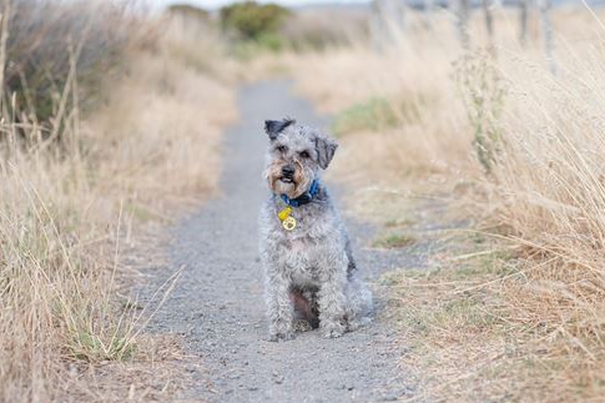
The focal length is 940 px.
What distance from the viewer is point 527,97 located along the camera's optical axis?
647cm

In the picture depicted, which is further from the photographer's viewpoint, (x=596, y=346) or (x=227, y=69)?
(x=227, y=69)

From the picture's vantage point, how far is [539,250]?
6373 mm

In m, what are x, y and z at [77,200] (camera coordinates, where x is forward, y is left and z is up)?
(8.48, 2.01, 0.01)

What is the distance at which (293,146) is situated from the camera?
602 centimetres

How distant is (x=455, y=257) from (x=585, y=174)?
46.0 inches

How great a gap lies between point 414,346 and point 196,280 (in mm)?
2557

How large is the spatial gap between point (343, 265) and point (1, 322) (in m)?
2.15

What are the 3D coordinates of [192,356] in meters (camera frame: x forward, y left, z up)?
(5.60, 0.65, -0.92)

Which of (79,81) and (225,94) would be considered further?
(225,94)

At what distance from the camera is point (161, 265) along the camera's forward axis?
26.3 ft

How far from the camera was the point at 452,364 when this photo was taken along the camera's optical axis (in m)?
5.07

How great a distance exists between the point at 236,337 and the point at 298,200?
0.97 meters

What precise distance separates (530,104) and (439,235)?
5.65ft

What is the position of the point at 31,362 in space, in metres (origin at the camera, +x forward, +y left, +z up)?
(4.74, 1.36, -0.81)

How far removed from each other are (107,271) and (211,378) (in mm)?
1940

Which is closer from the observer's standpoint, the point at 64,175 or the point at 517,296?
the point at 517,296

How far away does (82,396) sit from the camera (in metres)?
4.77

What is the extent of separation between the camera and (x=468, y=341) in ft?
17.5

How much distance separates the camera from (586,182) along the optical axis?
564 cm

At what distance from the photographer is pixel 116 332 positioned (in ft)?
17.5

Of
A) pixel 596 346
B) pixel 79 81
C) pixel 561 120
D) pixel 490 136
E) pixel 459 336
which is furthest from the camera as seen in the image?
pixel 79 81

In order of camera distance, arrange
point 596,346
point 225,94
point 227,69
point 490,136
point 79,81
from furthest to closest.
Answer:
point 227,69
point 225,94
point 79,81
point 490,136
point 596,346
